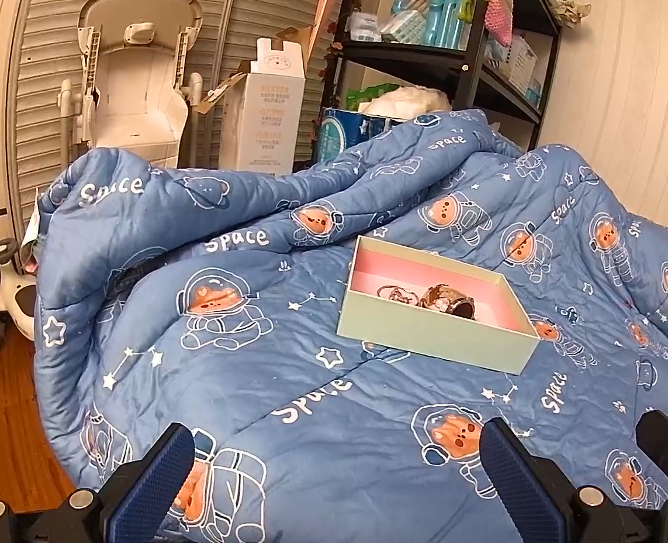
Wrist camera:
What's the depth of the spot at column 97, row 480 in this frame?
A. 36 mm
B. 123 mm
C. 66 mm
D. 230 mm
D.
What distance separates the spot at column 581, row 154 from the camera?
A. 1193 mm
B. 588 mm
A.
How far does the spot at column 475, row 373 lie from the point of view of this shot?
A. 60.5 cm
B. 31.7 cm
B.
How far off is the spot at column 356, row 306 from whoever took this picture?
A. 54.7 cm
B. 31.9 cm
B.
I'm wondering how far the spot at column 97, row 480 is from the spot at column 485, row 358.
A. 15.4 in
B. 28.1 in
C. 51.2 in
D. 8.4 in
A.
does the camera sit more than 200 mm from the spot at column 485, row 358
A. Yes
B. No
A.
